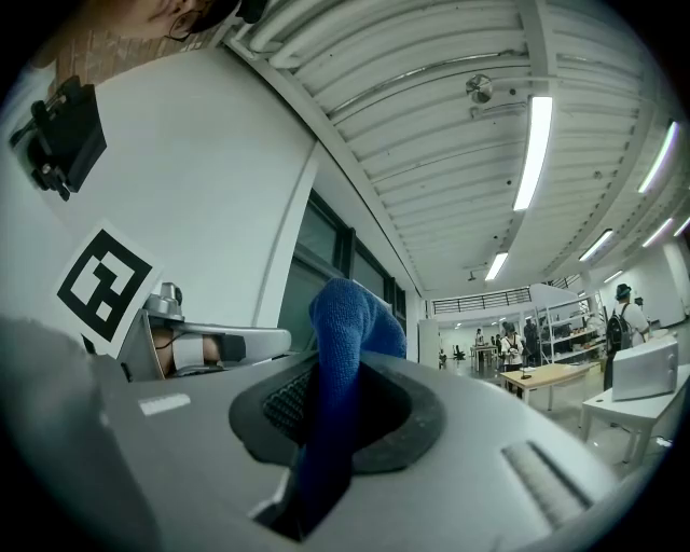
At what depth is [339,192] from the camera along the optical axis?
1.405 metres

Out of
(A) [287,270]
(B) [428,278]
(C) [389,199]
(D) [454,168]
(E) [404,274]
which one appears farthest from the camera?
(B) [428,278]

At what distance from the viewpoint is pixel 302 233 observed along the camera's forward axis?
1386mm

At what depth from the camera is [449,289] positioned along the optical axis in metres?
3.971

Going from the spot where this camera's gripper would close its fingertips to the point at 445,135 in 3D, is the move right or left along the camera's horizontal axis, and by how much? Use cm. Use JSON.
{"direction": "right", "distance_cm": 86.4}

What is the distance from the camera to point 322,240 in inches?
63.80

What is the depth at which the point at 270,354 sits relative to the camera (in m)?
0.123

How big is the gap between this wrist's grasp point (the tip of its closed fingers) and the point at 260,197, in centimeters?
76.3

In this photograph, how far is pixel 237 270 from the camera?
54.4cm

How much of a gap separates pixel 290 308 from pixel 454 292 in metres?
4.378

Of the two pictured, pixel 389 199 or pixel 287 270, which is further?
pixel 389 199

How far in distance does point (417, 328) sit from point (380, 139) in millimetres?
3396

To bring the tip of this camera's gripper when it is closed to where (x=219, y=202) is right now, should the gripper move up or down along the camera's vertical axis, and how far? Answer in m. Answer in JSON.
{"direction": "up", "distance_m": 0.312}

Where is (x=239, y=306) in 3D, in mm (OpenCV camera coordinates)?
(-381, 134, 530)

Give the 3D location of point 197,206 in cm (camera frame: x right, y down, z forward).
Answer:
(-50.9, -22.4, 43.1)

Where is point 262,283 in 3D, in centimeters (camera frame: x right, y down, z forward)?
(-33.0, 5.1, 62.0)

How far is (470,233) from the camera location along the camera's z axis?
6.636 ft

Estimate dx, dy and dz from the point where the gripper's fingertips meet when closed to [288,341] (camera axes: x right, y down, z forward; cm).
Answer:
(-4.6, 1.5, 3.8)

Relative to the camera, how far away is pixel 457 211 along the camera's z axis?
1722mm

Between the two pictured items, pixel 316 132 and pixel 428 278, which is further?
pixel 428 278

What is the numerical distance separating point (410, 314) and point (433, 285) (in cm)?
126.9

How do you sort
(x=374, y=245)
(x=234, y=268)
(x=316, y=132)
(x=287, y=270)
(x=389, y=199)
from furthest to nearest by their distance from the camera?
(x=374, y=245) > (x=389, y=199) > (x=316, y=132) > (x=287, y=270) > (x=234, y=268)

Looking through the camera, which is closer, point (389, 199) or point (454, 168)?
point (454, 168)

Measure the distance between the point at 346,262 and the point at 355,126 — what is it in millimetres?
1254

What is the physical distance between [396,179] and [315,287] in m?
1.331

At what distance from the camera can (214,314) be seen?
45.1 cm

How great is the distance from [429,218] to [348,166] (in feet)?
4.169
